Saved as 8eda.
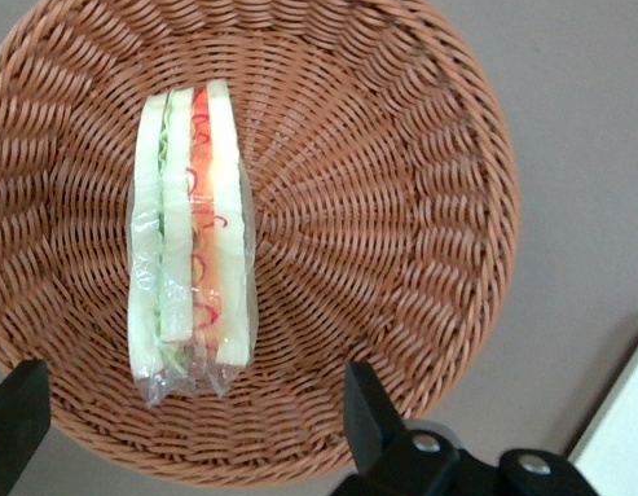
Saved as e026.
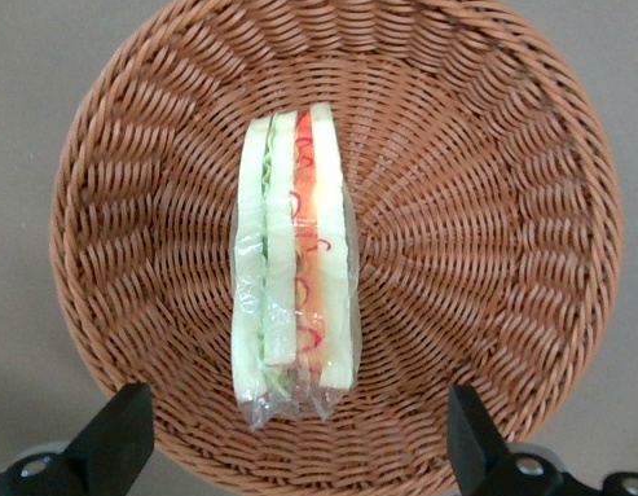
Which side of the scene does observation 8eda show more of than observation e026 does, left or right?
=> right
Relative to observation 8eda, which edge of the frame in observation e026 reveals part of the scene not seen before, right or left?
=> left
